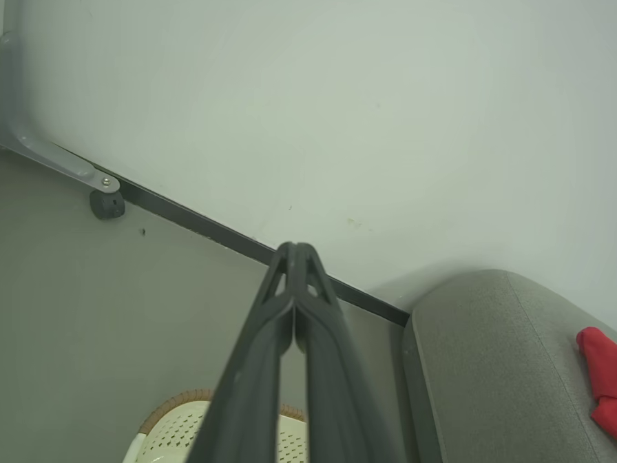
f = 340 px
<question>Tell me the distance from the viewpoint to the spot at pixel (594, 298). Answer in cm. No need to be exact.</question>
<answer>About 78 centimetres.</answer>
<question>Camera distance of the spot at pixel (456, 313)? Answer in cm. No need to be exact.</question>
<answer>Its depth is about 67 centimetres.</answer>
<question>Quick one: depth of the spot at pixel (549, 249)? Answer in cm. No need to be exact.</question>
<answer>70 centimetres, roughly.</answer>
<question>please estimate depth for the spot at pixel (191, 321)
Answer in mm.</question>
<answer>Close to 584 millimetres.</answer>
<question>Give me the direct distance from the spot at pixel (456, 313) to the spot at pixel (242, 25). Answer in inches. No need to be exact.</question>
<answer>Roughly 25 inches in a straight line.</answer>
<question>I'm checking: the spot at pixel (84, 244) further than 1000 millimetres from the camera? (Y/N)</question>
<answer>N.</answer>
